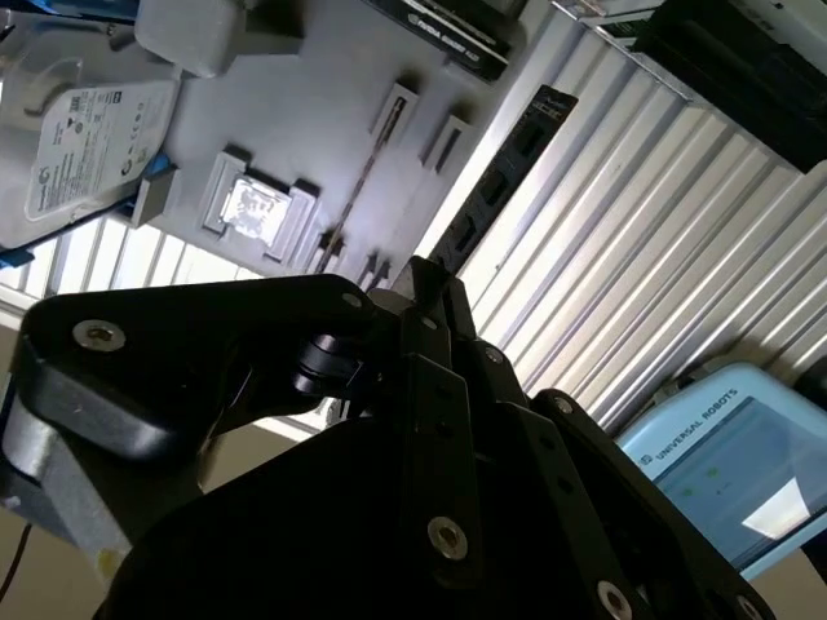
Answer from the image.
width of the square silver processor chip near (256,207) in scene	0.037 metres
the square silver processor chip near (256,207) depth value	0.322 metres
